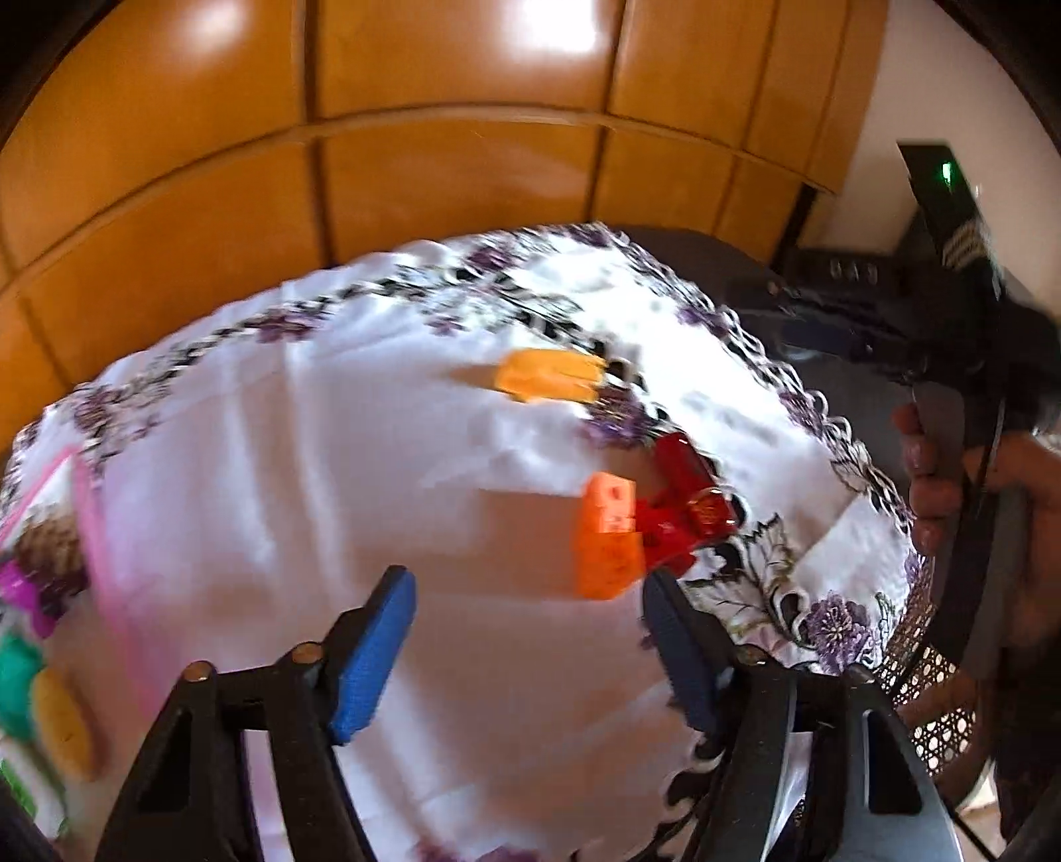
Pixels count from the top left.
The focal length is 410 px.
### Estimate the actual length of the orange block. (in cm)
6.2 centimeters.

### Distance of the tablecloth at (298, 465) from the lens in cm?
21.3 centimeters.

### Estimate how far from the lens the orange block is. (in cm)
17.6 centimeters.

